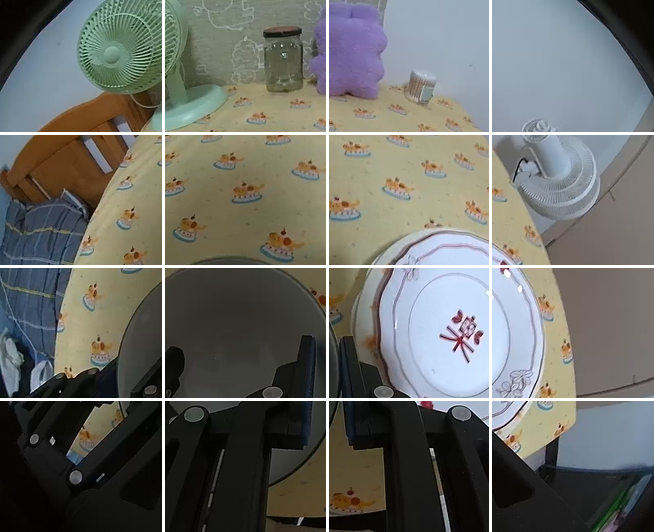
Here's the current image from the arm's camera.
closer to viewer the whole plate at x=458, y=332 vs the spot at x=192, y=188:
the whole plate at x=458, y=332
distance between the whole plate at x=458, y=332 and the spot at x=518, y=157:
32.0 inches
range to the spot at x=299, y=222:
10.4 inches
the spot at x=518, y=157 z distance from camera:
23.3 inches
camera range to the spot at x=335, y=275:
9.5 inches
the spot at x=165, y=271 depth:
9.3 inches
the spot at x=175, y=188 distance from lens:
11.1 inches
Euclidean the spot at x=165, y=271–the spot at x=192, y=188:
4.7 inches
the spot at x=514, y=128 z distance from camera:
19.6 inches
